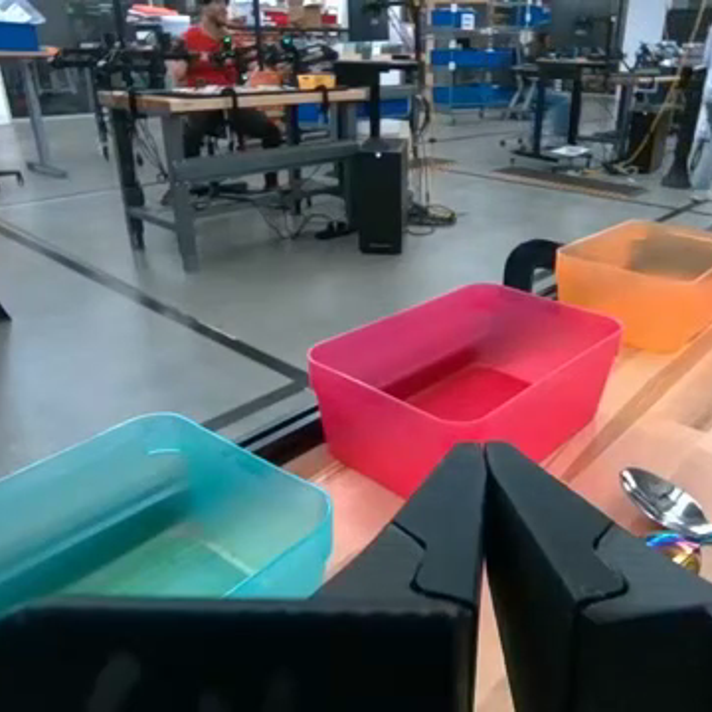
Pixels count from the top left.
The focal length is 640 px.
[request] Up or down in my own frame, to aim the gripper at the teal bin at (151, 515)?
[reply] down
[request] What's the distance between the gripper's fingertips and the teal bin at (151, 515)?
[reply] 25.3 cm
